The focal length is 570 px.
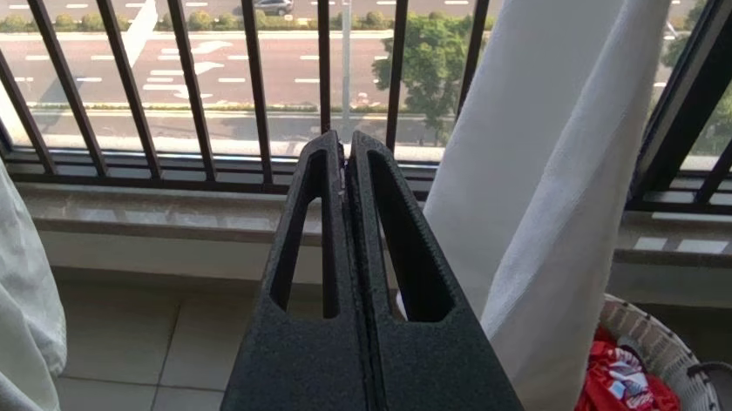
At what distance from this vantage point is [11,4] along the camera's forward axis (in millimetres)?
1011

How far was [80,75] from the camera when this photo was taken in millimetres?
1130

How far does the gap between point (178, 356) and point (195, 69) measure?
0.700 metres

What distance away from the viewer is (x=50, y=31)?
3.323ft

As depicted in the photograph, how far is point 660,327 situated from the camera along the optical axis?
1.051 m

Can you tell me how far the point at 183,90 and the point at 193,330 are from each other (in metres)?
0.606

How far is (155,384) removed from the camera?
1.308 m

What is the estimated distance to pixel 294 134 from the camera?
4.138 ft

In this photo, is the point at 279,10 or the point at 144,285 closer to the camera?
the point at 279,10

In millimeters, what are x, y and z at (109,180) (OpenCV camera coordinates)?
(-615, -59, 1288)

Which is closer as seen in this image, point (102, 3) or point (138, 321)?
point (102, 3)

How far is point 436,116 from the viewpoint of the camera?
1241mm

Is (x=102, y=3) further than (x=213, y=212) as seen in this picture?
No

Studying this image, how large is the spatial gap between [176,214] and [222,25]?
0.477 metres

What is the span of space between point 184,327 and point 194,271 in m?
0.143

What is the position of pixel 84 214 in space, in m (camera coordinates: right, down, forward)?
(-0.670, 0.023, 1.276)

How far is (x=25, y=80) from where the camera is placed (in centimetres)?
115.4

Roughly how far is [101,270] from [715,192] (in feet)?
4.842

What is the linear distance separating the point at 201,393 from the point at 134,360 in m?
0.191

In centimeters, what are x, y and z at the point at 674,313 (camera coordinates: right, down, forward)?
(72.4, 25.5, 145.2)

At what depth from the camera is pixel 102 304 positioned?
1.418 m
